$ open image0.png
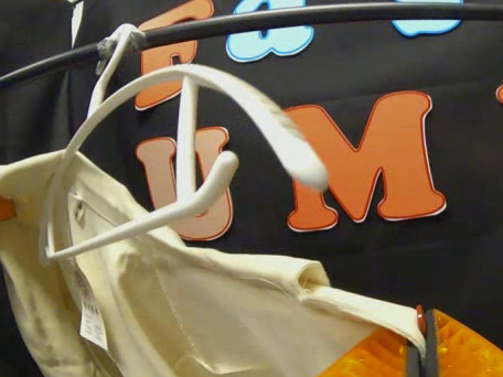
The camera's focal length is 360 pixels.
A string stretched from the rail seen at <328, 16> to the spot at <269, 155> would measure 649 mm.
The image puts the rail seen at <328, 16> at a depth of 259 mm.
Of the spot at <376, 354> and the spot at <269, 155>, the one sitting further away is the spot at <269, 155>.
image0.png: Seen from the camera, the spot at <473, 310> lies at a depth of 716 mm.
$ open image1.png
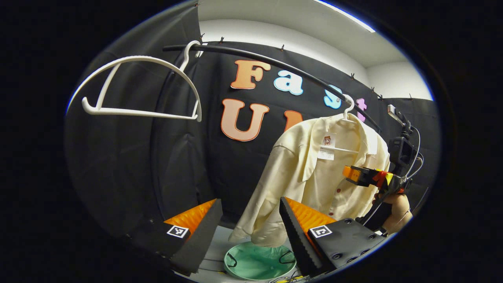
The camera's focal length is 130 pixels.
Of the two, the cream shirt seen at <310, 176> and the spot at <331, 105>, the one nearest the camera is the cream shirt seen at <310, 176>.
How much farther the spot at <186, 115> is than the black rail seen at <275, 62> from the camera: 579 mm.
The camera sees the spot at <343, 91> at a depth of 793 mm.
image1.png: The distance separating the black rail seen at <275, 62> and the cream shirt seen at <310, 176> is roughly 365 mm.
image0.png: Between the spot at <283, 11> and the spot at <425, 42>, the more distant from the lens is the spot at <425, 42>.
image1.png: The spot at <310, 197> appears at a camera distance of 346 mm.
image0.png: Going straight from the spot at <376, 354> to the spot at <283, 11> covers 278 mm.
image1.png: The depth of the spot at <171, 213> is 647 mm.
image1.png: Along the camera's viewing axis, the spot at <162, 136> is 632 mm out.
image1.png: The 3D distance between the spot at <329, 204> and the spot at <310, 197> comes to 78 mm.
